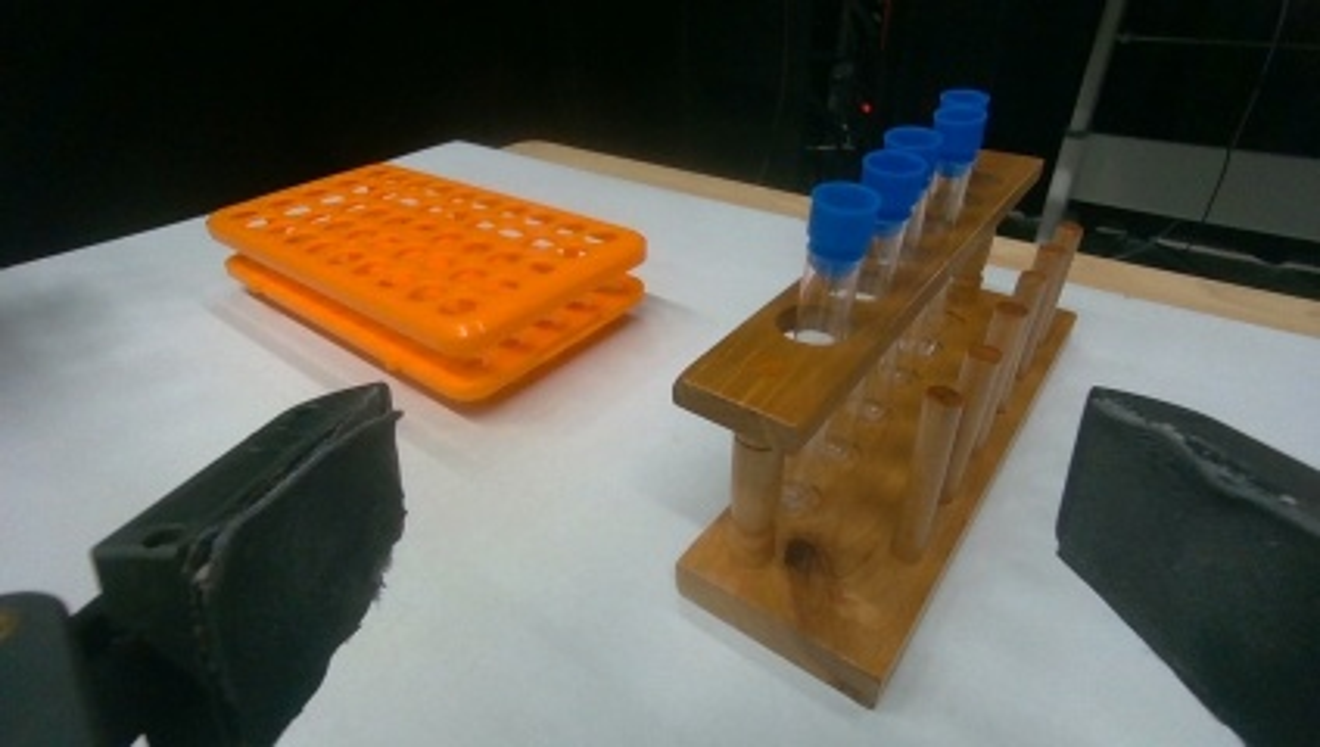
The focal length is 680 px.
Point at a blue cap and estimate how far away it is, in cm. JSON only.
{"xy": [845, 203], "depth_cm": 16.7}
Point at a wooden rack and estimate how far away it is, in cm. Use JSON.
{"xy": [817, 577], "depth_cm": 20.3}
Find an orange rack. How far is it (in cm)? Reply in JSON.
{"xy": [452, 275], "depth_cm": 31.4}
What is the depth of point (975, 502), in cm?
22.6
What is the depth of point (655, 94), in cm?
160.6
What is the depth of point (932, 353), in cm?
30.5
